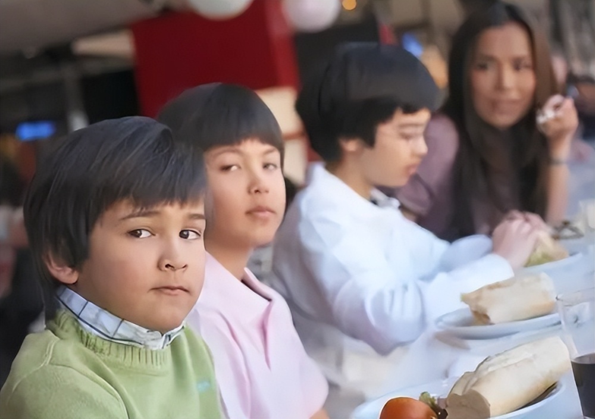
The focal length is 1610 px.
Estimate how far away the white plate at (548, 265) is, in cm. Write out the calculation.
Opposite edges: (523, 272), (582, 253)
Physical size: about 8.2 cm
Apparent size = sqrt((582 - 523)^2 + (272 - 253)^2) = 62 px
Distance from the camera = focal length * physical size / apparent size = 1610 * 8.2 / 62 = 212.9 cm
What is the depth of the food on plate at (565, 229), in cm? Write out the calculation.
Opposite edges: (552, 235), (582, 232)
Physical size: about 4.1 cm
Apparent size = sqrt((582 - 552)^2 + (235 - 232)^2) = 30 px
Distance from the camera = focal length * physical size / apparent size = 1610 * 4.1 / 30 = 220.0 cm
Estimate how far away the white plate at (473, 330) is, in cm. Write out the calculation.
Opposite edges: (436, 319), (559, 323)
Physical size: about 16.1 cm
Apparent size = sqrt((559 - 436)^2 + (323 - 319)^2) = 123 px
Distance from the camera = focal length * physical size / apparent size = 1610 * 16.1 / 123 = 210.7 cm
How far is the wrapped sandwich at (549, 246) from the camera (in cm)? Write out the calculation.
Opposite edges: (529, 256), (568, 256)
Physical size: about 5.2 cm
Apparent size = 568 - 529 = 39 px
Distance from the camera = focal length * physical size / apparent size = 1610 * 5.2 / 39 = 214.7 cm
